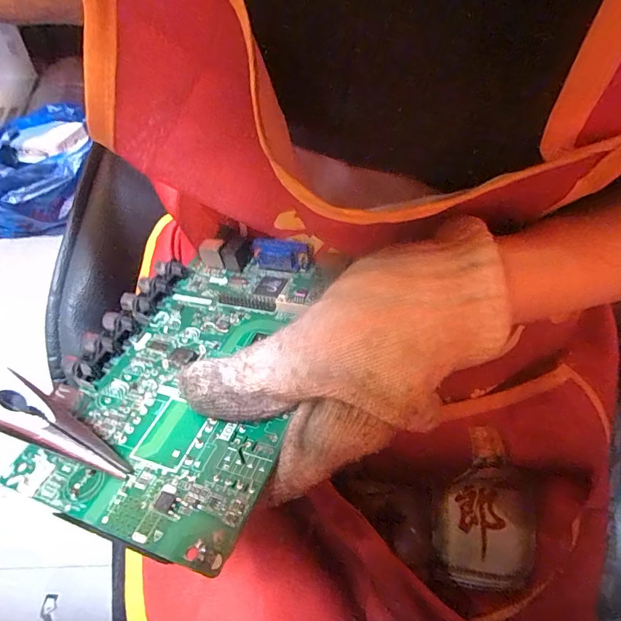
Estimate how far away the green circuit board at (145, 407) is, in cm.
18.1
